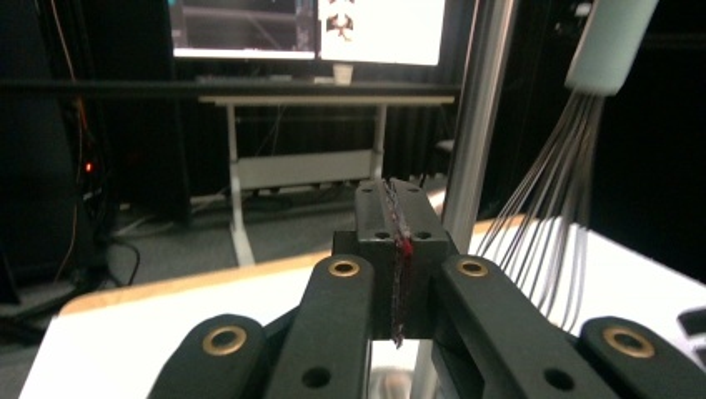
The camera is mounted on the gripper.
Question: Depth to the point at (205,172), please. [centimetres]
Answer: Roughly 204.1 centimetres.

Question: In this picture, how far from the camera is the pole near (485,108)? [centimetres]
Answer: Approximately 17.6 centimetres.

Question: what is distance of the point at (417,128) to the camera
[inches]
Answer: About 95.1 inches from the camera.

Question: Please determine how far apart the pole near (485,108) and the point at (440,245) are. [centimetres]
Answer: 11.7 centimetres or so.

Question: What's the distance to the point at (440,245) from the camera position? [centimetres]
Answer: It's 8.2 centimetres away.

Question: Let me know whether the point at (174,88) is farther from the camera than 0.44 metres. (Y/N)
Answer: Y

